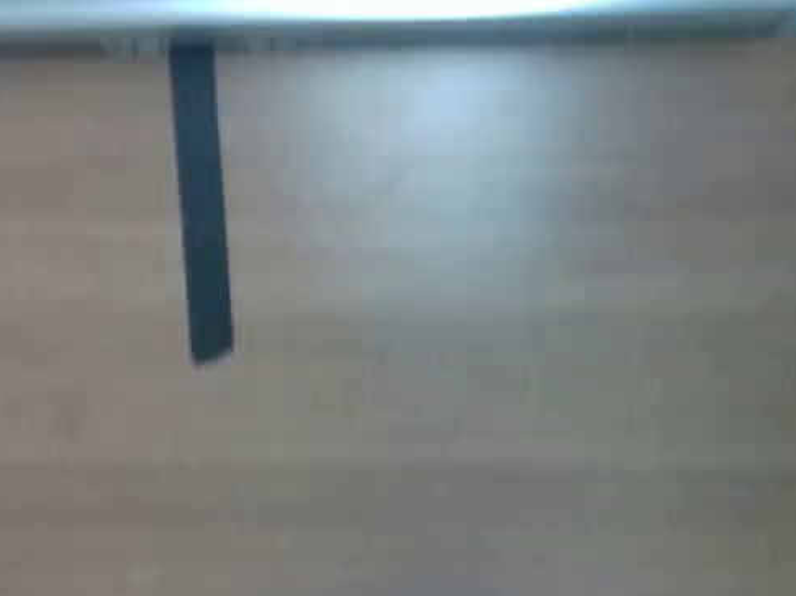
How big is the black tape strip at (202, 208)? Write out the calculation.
Real size ≈ 16.2 cm
Edges: (190, 44), (213, 359)
Size in the image = √((213 - 190)² + (359 - 44)²) = 316 px
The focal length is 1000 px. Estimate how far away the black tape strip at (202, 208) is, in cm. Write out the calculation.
Depth = focal length × real size / size in the image = 1000 × 16.2 / 316 = 51.3 cm
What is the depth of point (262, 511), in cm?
54.7
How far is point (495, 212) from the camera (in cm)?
51.2
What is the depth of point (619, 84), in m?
0.50
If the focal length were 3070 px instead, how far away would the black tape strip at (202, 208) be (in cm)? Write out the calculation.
Depth = focal length × real size / size in the image = 3070 × 16.2 / 316 = 157.4 cm
